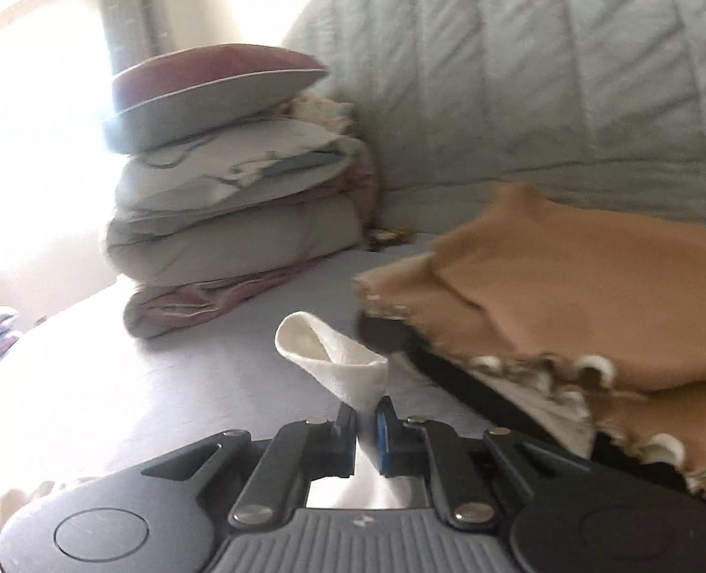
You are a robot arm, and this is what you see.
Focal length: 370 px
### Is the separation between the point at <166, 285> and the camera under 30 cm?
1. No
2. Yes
1.

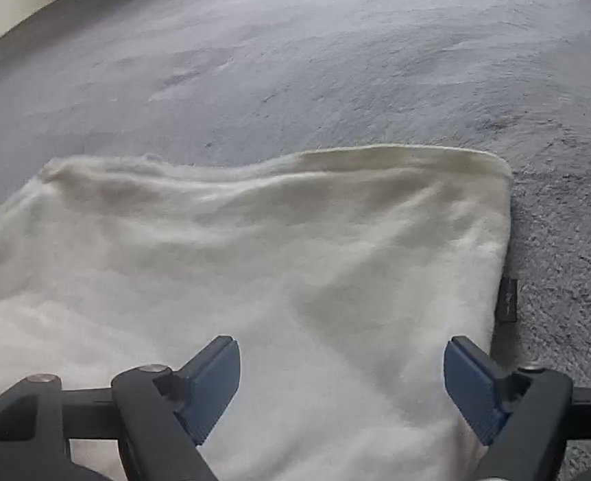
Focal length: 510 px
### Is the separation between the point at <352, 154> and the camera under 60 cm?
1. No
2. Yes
2.

